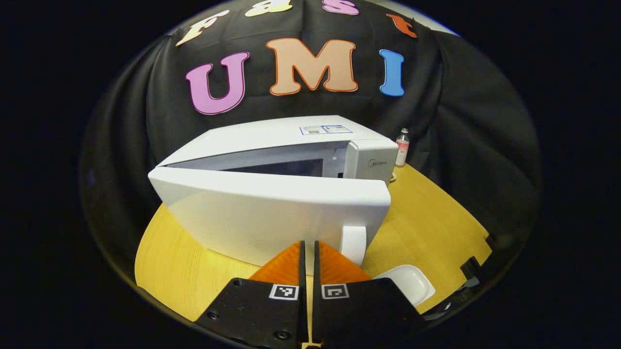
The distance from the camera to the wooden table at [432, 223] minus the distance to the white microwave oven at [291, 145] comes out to 12.3 centimeters.
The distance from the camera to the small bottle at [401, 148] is 55.4 centimeters.
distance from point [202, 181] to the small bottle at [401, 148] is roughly 66.3 centimeters
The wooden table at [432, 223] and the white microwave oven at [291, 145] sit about 44.6 centimeters from each other.
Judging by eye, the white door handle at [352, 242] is 12.7 centimeters from the camera.
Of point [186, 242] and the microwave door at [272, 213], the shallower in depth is the microwave door at [272, 213].
